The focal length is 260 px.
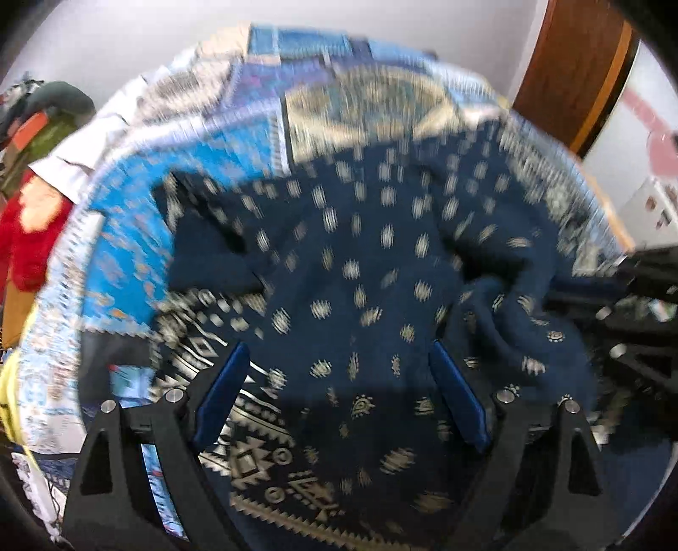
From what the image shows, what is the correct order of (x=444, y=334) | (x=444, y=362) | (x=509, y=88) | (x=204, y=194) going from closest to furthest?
(x=444, y=362) < (x=444, y=334) < (x=204, y=194) < (x=509, y=88)

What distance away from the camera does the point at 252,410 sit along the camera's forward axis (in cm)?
14.8

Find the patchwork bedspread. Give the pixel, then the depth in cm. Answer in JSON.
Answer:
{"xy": [203, 140], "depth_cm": 28.0}

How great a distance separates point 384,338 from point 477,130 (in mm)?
248

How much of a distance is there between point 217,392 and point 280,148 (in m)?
0.284

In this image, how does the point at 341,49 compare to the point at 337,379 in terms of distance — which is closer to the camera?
the point at 337,379

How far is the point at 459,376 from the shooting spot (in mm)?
79

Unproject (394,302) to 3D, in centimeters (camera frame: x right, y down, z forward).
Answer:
(3.1, 1.7, 14.7)

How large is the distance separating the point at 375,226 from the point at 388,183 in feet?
0.143

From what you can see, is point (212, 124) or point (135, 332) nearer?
point (135, 332)

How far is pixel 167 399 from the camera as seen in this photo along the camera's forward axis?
0.062m

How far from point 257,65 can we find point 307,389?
606mm

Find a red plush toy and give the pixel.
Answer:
(30,237)

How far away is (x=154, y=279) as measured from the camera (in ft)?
0.670

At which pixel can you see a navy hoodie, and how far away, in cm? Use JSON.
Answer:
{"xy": [360, 276], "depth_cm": 16.4}

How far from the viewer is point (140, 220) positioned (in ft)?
0.722

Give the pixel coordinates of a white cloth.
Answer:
(80, 153)

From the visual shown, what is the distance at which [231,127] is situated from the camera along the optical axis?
28.0 centimetres

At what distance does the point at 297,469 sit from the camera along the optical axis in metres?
0.130

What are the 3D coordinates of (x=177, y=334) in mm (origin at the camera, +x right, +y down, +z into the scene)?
(-133, 51, 181)

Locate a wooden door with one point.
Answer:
[576, 71]

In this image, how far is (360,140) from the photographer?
262mm
